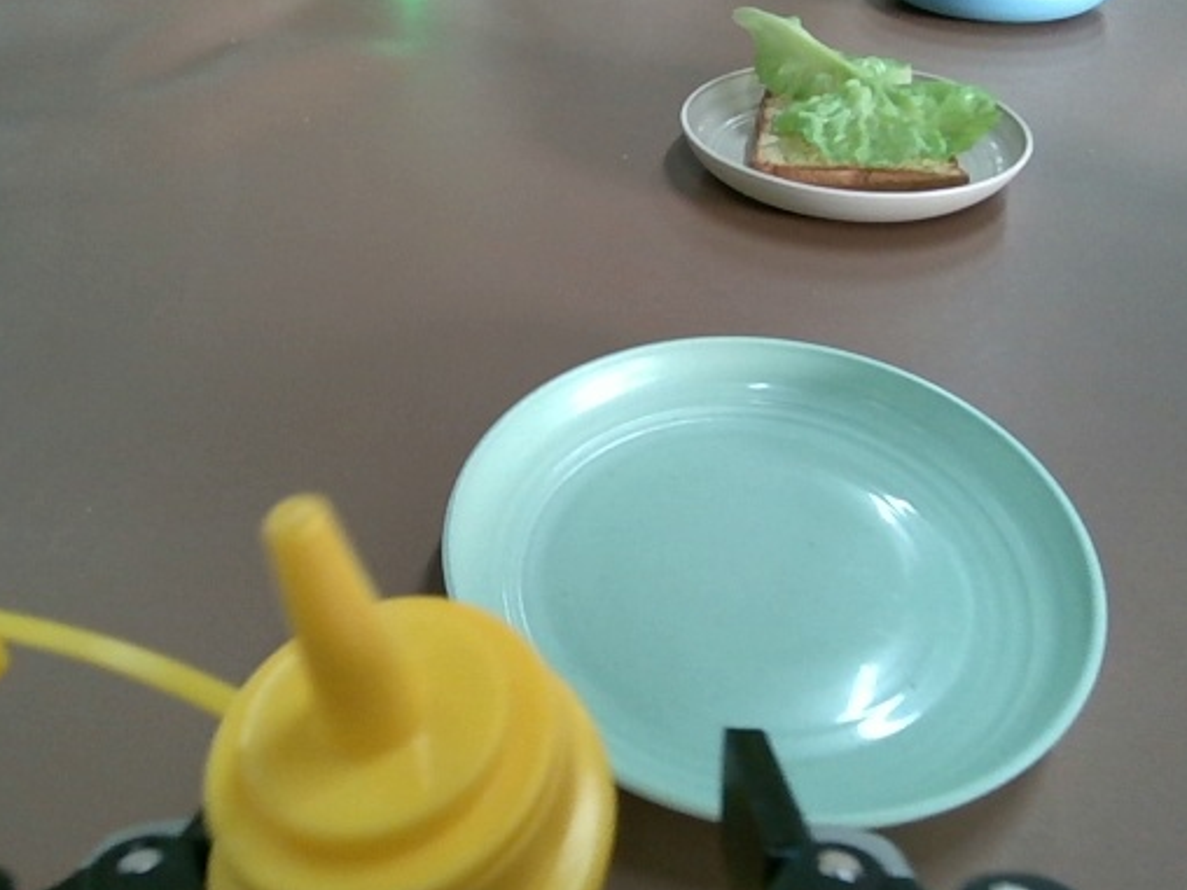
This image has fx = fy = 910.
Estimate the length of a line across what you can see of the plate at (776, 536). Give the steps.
Real size ~ 19.3 cm
Opposite edges: (445, 559), (1105, 600)
Size in the image = sqrt((1105 - 445)**2 + (600 - 559)**2) = 661 px
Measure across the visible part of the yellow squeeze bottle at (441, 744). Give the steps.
Real size ~ 4.9 cm
Opposite edges: (213, 744), (599, 744)
Size in the image = 599 - 213 = 386 px
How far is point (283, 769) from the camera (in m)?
0.102
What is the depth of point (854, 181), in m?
0.481
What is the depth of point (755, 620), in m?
0.281
